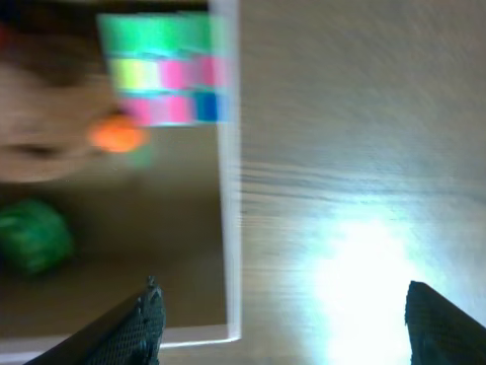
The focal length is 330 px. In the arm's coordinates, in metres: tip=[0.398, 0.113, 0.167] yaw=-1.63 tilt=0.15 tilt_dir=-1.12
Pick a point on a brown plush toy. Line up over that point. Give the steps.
Brown plush toy: at (34, 95)
Where the gripper would land: (248, 149)
Error right in the picture ≈ -0.108 m
Error up in the picture ≈ 0.050 m
Picture right, in the arm's axes = (cos(yaw), sin(yaw)) = (cos(-1.63), sin(-1.63)) = (-0.059, -0.998)
Picture up, in the arm's axes = (-sin(yaw), cos(yaw)) = (0.998, -0.059)
Move = error right × picture right + error up × picture up = -0.108 × (-0.059, -0.998) + 0.050 × (0.998, -0.059) = (0.056, 0.105) m
Target = tip + move = (0.398, 0.113) + (0.056, 0.105) = (0.454, 0.218) m
Distance to move = √(0.056² + 0.105²) = 0.119 m
Lined up before moving (within 0.02 m)? 0.119 ≥ 0.02, so no
